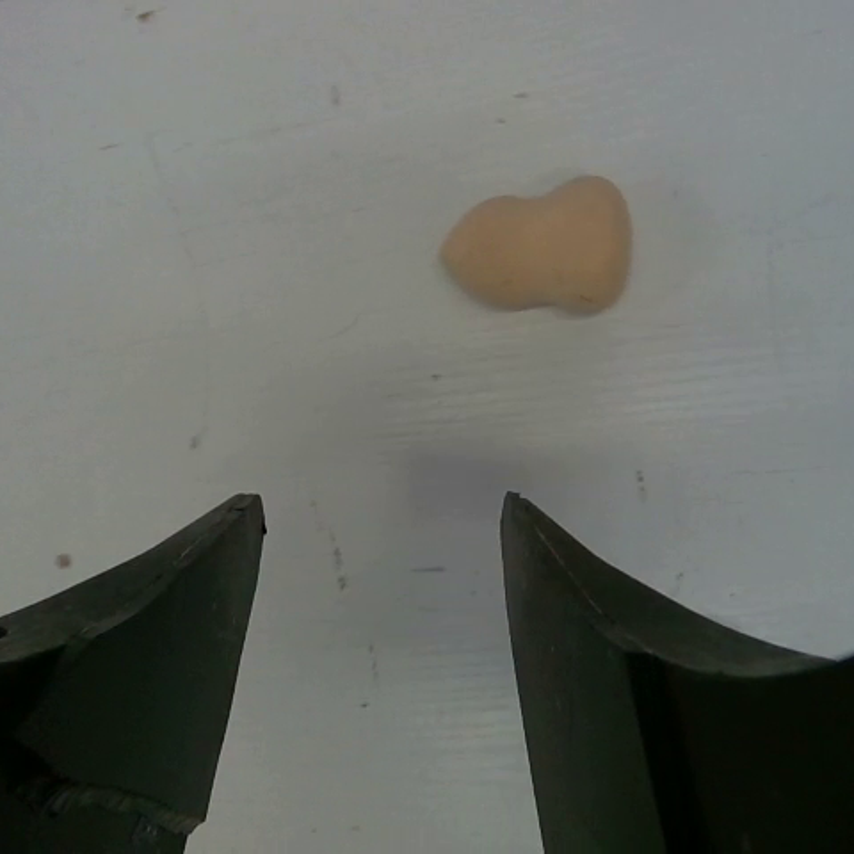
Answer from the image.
Prompt: Check the length of the small tan egg-shaped sponge at 557,248.
[1] 1.5cm
[2] 2.9cm
[3] 5.8cm
Response: [3]

